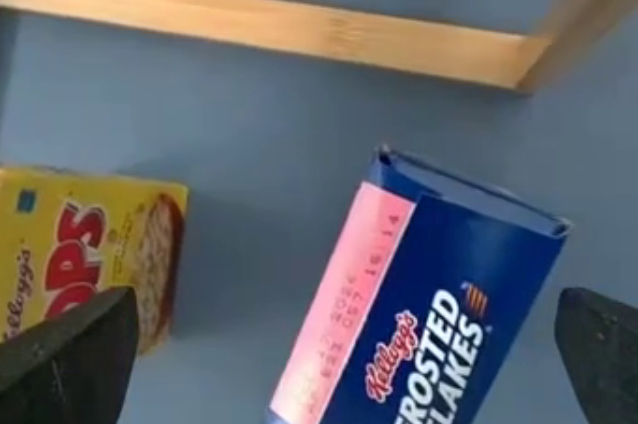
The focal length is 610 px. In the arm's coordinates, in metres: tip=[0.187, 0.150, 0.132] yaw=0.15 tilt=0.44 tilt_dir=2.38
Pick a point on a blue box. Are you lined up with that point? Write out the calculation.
Blue box: at (412, 353)
Going straight down, the gripper lands at: (363, 303)
Gap right in the image ≈ 0.010 m
Gap up in the image ≈ -0.010 m
Image right, in the arm's axes = (cos(yaw), sin(yaw)) = (cos(0.15), sin(0.15)) = (0.989, 0.149)
Image up, in the arm's axes = (-sin(yaw), cos(yaw)) = (-0.149, 0.989)
Move = gap right × image right + gap up × image up = 0.010 × (0.989, 0.149) + (-0.010) × (-0.149, 0.989) = (0.011, -0.008) m
Goal = tip + move = (0.187, 0.150) + (0.011, -0.008) = (0.198, 0.142) m
Length of the move = √(0.011² + (-0.008)²) = 0.014 m
Lined up (within 0.02 m)? 0.014 < 0.02, so yes
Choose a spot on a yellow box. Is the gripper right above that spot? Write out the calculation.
Yellow box: at (12, 269)
Going straight down, the gripper lands at: (363, 303)
Gap right in the image ≈ -0.098 m
Gap up in the image ≈ 0.004 m
Image right, in the arm's axes = (cos(yaw), sin(yaw)) = (cos(0.15), sin(0.15)) = (0.989, 0.149)
Image up, in the arm's axes = (-sin(yaw), cos(yaw)) = (-0.149, 0.989)
Move = gap right × image right + gap up × image up = -0.098 × (0.989, 0.149) + 0.004 × (-0.149, 0.989) = (-0.098, -0.011) m
Goal = tip + move = (0.187, 0.150) + (-0.098, -0.011) = (0.089, 0.139) m
Length of the move = √((-0.098)² + (-0.011)²) = 0.099 m
Lined up (within 0.02 m)? 0.099 ≥ 0.02, so no
